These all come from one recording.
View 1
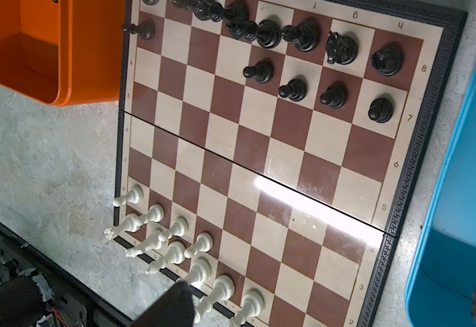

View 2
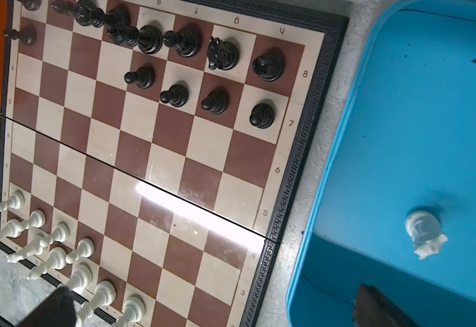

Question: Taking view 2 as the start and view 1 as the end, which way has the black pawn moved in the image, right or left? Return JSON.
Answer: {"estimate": "right"}

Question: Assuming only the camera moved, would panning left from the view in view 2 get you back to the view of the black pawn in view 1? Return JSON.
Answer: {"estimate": "yes"}

